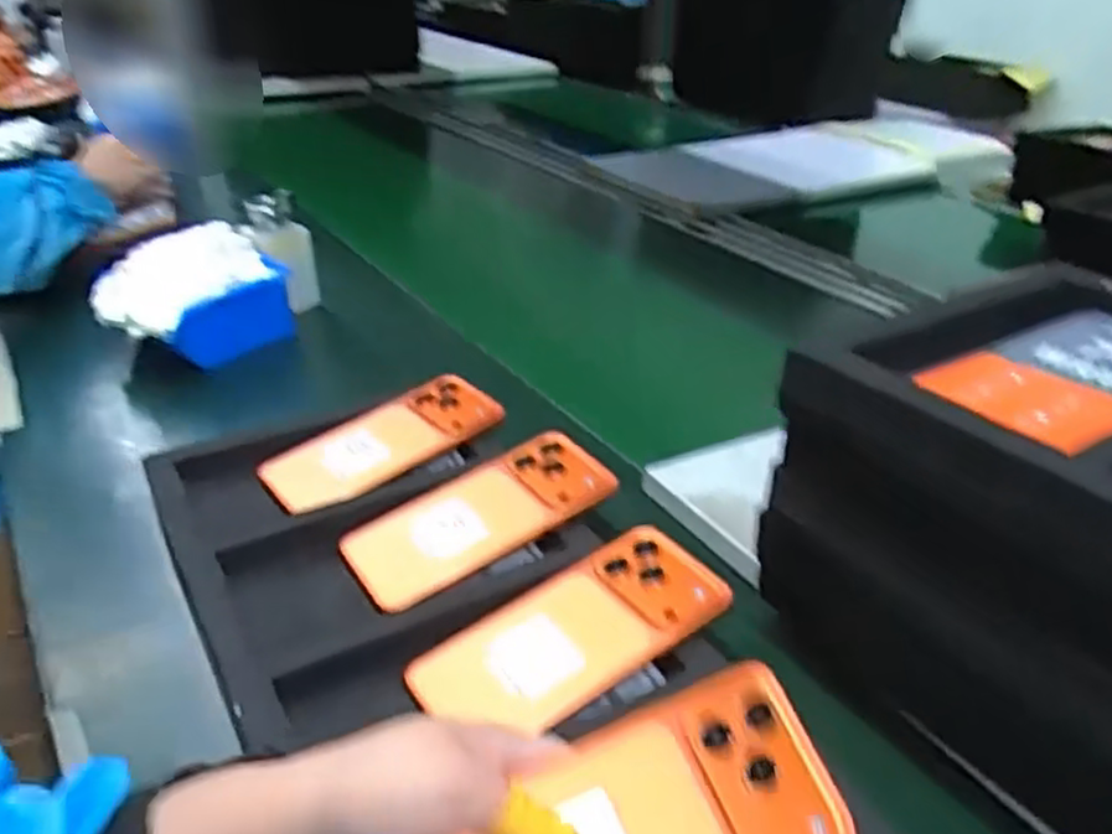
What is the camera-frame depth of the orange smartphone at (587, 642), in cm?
46.1
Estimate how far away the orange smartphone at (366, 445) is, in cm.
61.7
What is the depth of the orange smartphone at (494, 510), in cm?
54.8
